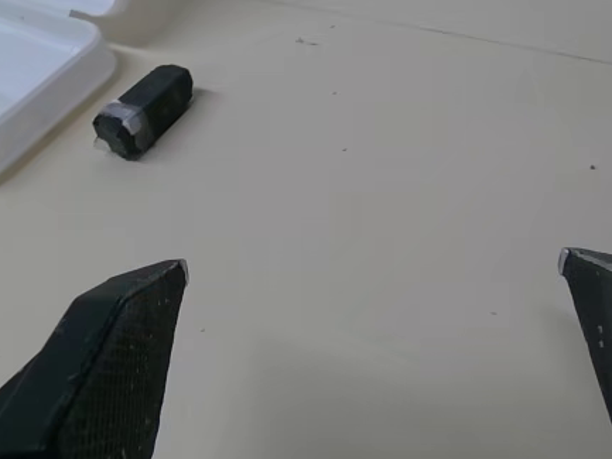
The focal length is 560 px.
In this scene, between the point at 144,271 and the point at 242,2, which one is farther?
the point at 242,2

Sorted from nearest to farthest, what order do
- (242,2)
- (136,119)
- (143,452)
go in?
(143,452)
(136,119)
(242,2)

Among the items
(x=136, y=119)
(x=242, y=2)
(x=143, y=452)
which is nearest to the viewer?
(x=143, y=452)

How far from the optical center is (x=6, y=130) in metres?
0.202

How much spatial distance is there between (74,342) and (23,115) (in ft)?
0.548

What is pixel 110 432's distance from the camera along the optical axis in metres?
0.069

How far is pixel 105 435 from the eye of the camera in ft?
0.222

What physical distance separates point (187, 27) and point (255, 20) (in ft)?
0.102

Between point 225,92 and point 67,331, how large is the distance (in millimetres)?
160

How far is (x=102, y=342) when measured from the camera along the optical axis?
0.225 ft

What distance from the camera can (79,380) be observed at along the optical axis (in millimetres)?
63

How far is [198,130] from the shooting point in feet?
0.674

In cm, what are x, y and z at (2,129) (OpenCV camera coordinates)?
(-10.9, -3.6, 20.1)

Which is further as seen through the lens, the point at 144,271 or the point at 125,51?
the point at 125,51

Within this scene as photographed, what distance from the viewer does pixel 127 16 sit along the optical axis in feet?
0.859

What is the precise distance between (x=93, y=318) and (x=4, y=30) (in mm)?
247

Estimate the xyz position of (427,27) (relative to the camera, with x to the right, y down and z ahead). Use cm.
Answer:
(5.0, -8.3, 22.4)

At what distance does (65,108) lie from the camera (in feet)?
0.727

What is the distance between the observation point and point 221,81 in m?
0.221

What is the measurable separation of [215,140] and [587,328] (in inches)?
5.62

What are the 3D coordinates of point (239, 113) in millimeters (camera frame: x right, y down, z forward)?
(-25, -43, 207)
